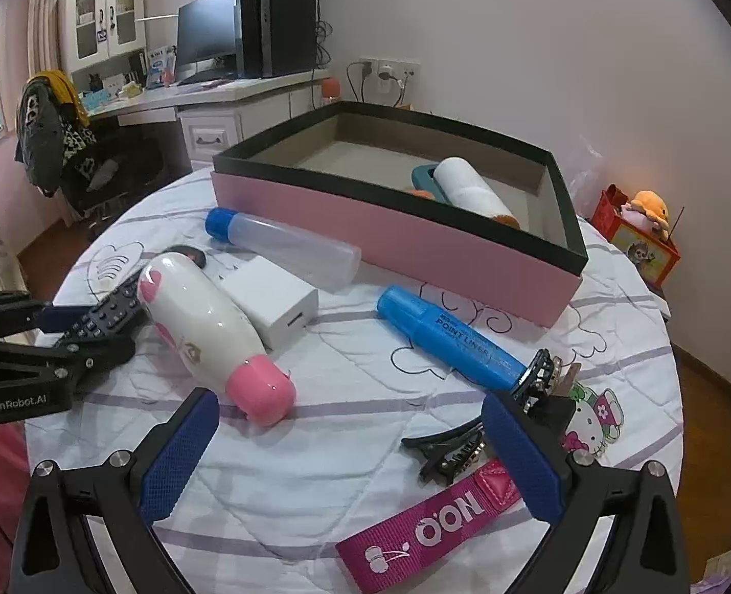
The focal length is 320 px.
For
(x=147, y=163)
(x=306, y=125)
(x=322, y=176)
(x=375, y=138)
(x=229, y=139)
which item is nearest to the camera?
(x=322, y=176)

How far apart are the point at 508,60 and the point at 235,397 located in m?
1.173

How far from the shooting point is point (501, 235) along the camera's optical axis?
6.56 inches

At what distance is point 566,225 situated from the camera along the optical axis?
0.198 meters

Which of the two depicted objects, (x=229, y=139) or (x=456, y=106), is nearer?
(x=229, y=139)

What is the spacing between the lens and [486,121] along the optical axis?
0.938 metres

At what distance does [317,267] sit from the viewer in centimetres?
20.7

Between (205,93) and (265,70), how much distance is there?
0.737 ft

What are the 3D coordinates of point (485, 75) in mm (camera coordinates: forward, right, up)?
(826, 421, 754)

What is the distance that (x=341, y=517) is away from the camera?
4.22 inches

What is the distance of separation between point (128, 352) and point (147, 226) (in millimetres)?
150

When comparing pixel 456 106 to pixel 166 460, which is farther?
pixel 456 106

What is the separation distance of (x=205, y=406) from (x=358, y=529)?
0.078 meters

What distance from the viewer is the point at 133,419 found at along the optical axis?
4.81 inches

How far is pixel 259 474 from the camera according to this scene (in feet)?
0.383

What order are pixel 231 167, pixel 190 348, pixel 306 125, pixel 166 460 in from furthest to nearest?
pixel 306 125
pixel 231 167
pixel 190 348
pixel 166 460

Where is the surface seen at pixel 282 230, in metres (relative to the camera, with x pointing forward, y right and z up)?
(0.207, -0.056, 0.045)

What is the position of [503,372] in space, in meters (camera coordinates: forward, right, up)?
(0.151, 0.073, -0.039)

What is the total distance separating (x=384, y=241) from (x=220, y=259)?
0.118m

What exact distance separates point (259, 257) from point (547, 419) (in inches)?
7.28

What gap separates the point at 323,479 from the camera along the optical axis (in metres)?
0.119

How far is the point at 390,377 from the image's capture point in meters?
0.159

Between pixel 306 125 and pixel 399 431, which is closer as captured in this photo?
pixel 399 431
